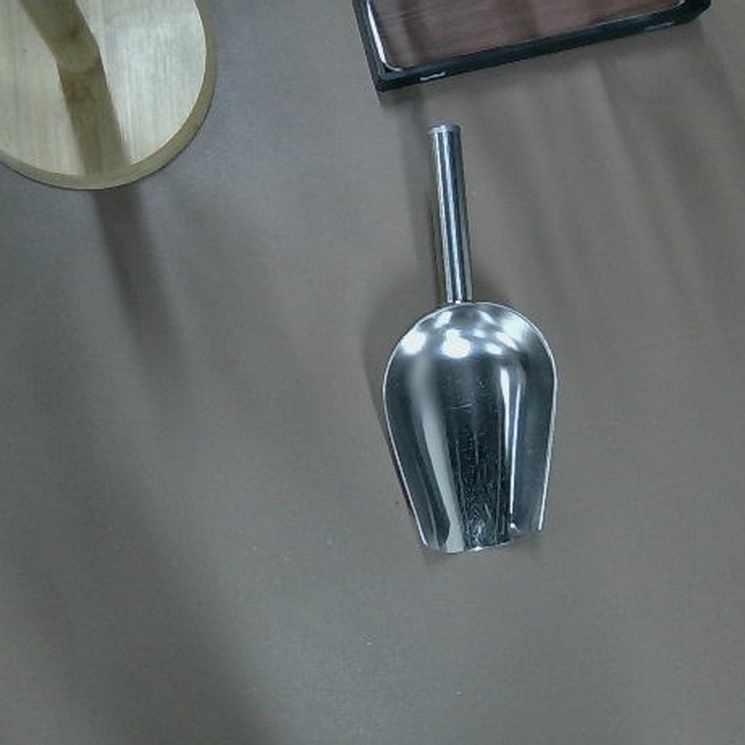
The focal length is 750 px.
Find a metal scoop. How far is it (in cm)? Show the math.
Location: (469, 375)
Endpoints: (403, 338), (543, 338)
Span in pixels = 543 - 403 = 140 px
Physical span ≈ 7.7 cm
Depth = focal length × physical span / span in pixels = 750 × 7.7 / 140 = 41.2 cm
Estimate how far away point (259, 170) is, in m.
0.438
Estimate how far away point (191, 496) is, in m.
0.428
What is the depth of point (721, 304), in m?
0.464
